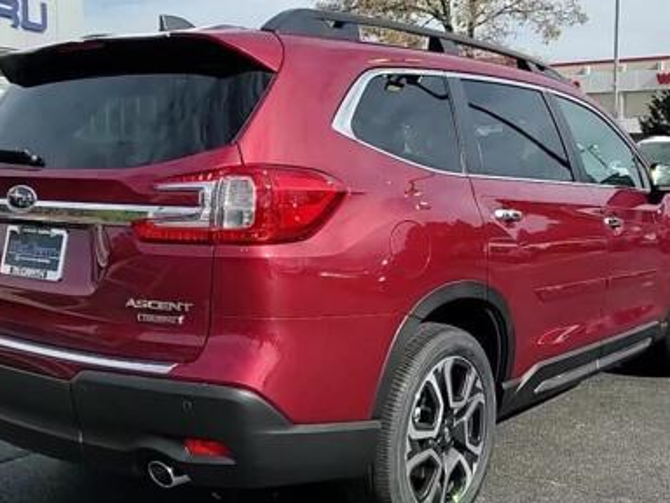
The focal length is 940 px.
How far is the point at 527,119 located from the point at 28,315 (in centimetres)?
234

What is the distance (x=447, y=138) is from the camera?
141 inches

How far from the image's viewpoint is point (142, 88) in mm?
3110

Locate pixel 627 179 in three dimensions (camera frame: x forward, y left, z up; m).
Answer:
(5.09, -1.58, 0.39)

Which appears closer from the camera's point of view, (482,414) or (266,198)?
(266,198)

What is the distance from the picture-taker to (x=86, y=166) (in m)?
3.05

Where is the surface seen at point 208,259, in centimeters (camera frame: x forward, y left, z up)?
(278, 38, -2)

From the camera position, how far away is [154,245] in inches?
112

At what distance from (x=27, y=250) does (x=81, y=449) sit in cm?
71

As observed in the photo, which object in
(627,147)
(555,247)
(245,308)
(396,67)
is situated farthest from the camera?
(627,147)

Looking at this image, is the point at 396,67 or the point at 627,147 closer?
the point at 396,67

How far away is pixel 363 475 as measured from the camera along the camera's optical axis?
3.14 meters

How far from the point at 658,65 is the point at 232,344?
234 feet

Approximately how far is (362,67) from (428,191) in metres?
0.49

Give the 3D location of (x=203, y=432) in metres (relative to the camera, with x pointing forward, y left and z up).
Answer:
(2.77, 0.39, -0.53)

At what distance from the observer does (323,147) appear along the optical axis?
299 cm

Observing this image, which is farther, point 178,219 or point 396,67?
point 396,67

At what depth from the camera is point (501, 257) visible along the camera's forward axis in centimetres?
367

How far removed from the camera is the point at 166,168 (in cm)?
286

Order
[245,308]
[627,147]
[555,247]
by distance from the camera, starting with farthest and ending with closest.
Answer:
[627,147] → [555,247] → [245,308]

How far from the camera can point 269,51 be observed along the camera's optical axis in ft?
9.95

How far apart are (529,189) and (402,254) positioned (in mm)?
1056

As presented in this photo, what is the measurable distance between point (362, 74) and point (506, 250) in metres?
0.95
